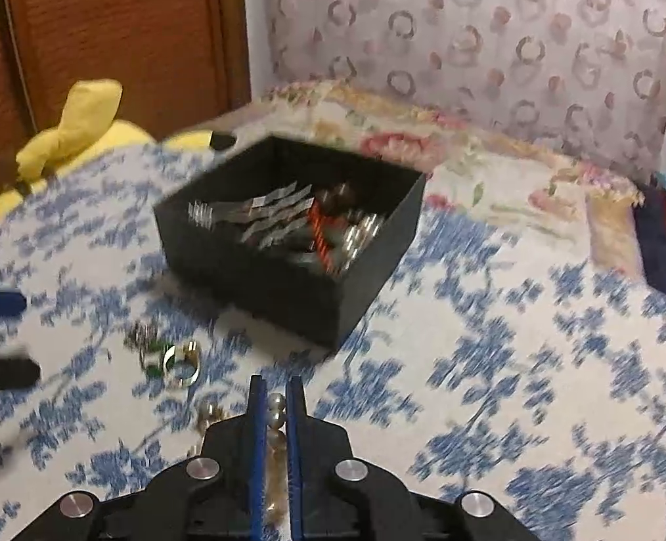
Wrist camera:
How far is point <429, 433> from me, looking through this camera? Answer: ~18.2cm.
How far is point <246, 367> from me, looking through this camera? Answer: ~20.8cm.
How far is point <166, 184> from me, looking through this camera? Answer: ~36.0cm.
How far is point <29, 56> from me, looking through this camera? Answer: ~60.9cm.
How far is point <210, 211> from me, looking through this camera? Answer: ~25.3cm.
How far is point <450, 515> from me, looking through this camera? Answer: ~7.0cm.
